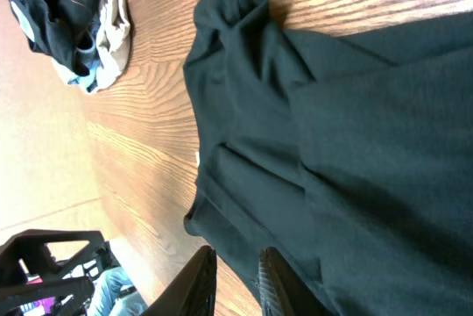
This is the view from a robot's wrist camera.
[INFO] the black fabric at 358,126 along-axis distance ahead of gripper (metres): 0.082
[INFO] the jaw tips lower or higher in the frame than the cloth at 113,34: lower
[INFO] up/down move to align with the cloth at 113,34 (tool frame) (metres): up 0.062
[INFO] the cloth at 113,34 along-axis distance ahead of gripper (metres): 0.365
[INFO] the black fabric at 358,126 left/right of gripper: right
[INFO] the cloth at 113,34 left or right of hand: left
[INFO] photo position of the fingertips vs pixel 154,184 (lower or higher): lower
